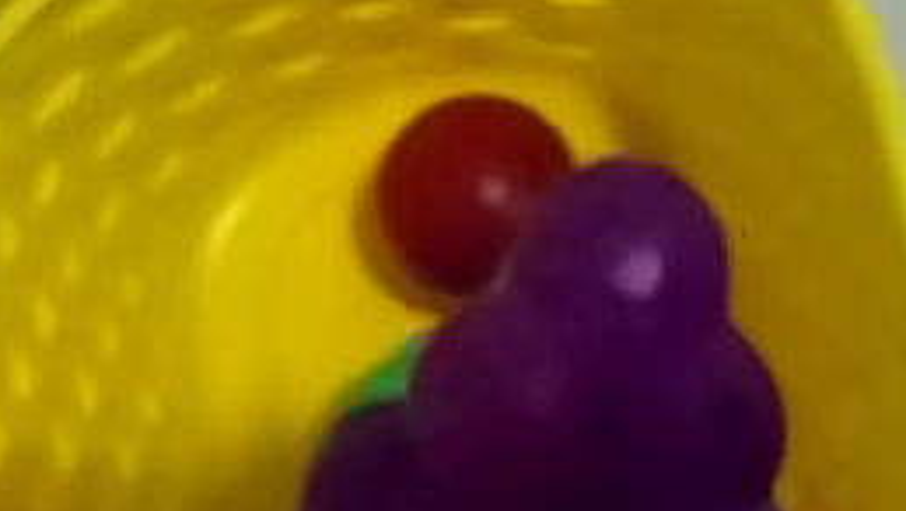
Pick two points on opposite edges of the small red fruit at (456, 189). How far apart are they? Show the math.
Actual size ~ 4.8 cm
Edges: (403, 264), (519, 101)
Size in the image = sqrt((519 - 403)**2 + (264 - 101)**2) = 200 px
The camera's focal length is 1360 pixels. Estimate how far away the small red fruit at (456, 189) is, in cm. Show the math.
Distance = focal length * actual size / size in the image = 1360 * 4.8 / 200 = 32.6 cm
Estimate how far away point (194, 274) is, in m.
0.354
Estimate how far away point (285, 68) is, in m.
0.333
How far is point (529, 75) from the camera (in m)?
0.342
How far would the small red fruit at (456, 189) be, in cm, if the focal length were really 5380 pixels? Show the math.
Distance = focal length * actual size / size in the image = 5380 * 4.8 / 200 = 129.1 cm
